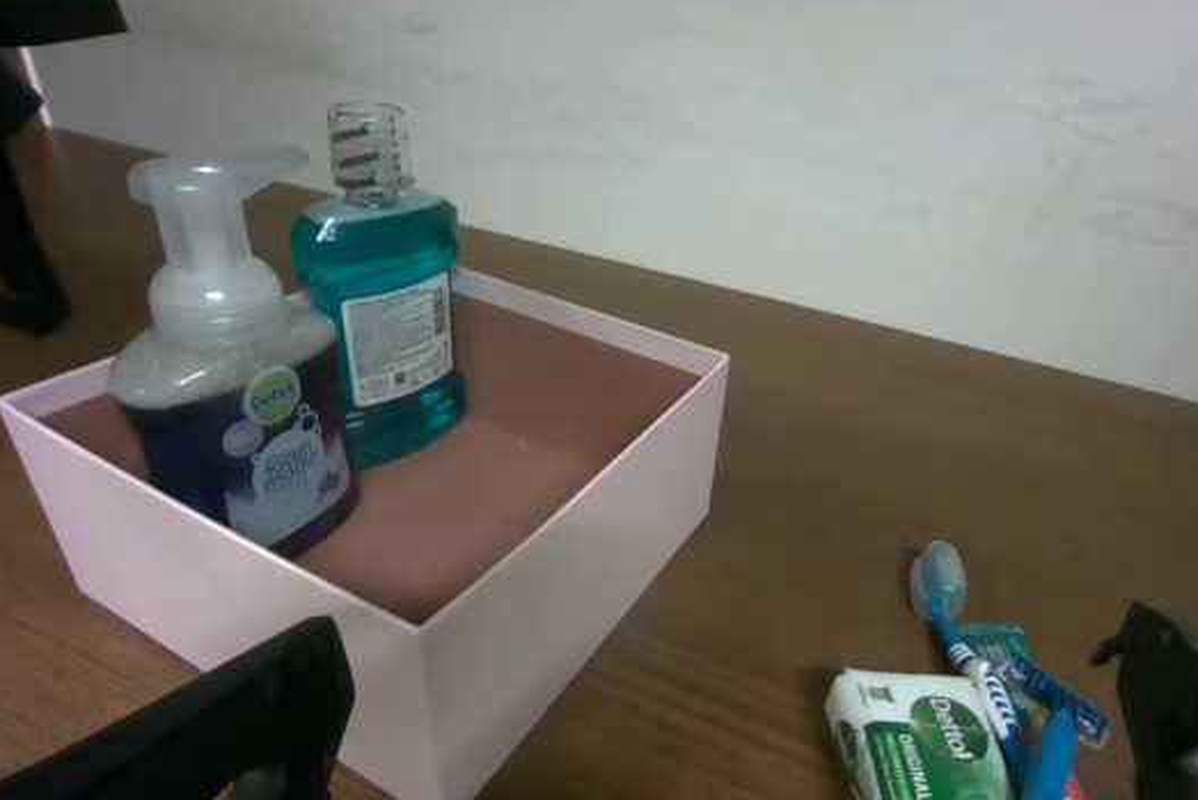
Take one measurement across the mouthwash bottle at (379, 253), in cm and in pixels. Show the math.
Real span: about 17.0 cm
Opposite edges: (335, 107), (435, 436)
Apparent span = sqrt((435 - 335)^2 + (436 - 107)^2) = 344 px
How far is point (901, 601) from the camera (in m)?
0.343
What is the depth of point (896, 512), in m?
0.403
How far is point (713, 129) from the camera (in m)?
0.596
